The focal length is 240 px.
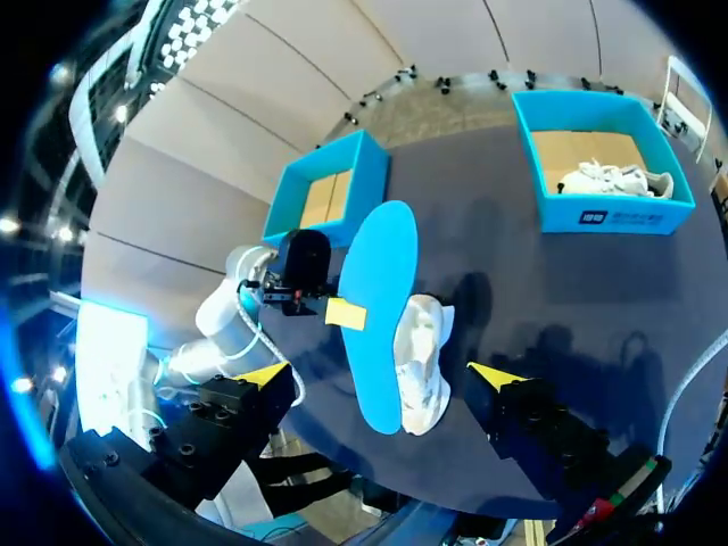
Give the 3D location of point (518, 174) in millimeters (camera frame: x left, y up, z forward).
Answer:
(-324, 247, 457)

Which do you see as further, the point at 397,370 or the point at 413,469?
the point at 413,469

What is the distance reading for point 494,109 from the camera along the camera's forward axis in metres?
1.340

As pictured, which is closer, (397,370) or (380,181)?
(397,370)

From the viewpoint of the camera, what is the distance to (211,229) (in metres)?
1.458

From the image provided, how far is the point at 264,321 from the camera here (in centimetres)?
85.5

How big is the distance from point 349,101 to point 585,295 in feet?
9.048

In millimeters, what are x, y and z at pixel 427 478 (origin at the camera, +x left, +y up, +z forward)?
(-108, -455, 403)

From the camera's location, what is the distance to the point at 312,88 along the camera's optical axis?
5.732 ft

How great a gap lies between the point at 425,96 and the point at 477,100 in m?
0.543

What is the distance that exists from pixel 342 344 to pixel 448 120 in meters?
1.833

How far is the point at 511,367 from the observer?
1.272 feet

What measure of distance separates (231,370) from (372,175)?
0.580m

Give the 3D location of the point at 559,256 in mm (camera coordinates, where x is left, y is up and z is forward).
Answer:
(-356, 47, 379)

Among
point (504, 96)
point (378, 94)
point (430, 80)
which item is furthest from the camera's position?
point (378, 94)

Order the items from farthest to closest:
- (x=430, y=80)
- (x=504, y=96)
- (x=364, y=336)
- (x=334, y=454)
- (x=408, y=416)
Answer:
(x=430, y=80) > (x=504, y=96) > (x=334, y=454) > (x=408, y=416) > (x=364, y=336)

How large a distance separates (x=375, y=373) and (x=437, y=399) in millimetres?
244

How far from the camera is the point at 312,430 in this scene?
61.3 centimetres

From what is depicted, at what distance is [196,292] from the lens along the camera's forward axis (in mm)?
1467

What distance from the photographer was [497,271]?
448mm

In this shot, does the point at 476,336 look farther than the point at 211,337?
Yes

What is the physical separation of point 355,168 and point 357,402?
1.915 feet

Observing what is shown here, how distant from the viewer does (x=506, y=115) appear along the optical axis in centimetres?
127.5
